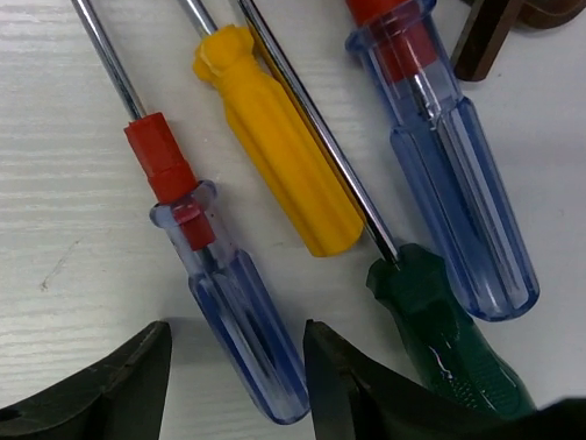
Would a small leftward step of the gripper, as seen by the wrist camera, shrink its side-to-side gap to the brown L-shaped hex key near (499, 9)?
No
If the brown L-shaped hex key near (499, 9) were shoved to the left across the picture, would it head toward the middle or the edge?
The middle
